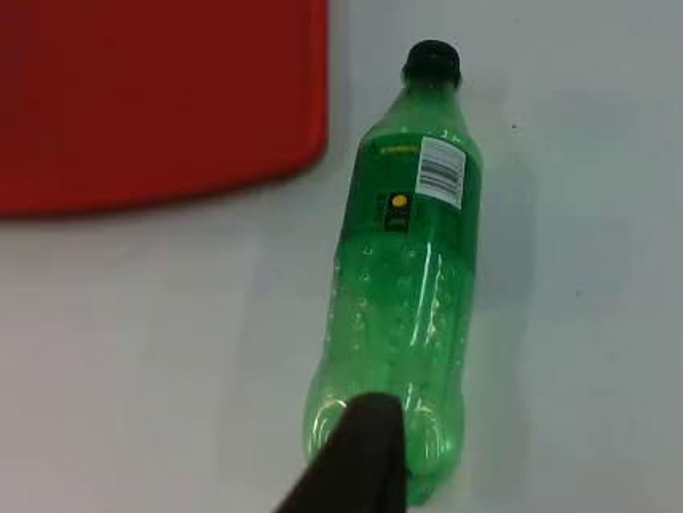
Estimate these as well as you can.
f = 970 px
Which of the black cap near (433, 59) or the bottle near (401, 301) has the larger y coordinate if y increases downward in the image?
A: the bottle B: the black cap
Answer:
A
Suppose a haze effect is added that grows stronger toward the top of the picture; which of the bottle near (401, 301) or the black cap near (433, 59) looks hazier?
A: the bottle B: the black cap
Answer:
B
